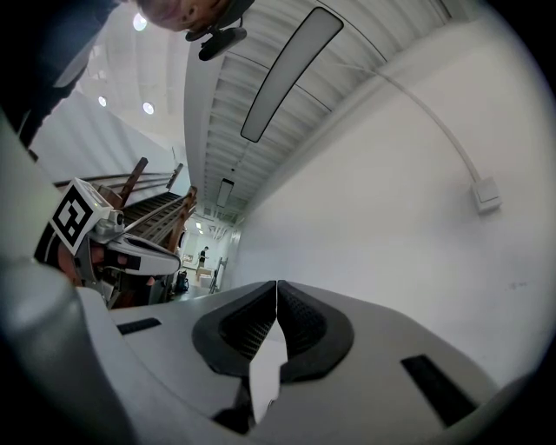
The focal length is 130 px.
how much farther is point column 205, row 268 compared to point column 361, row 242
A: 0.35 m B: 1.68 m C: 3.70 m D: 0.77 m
C

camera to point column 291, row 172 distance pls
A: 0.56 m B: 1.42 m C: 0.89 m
B

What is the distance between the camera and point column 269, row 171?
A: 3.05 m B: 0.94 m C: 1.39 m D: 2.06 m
D

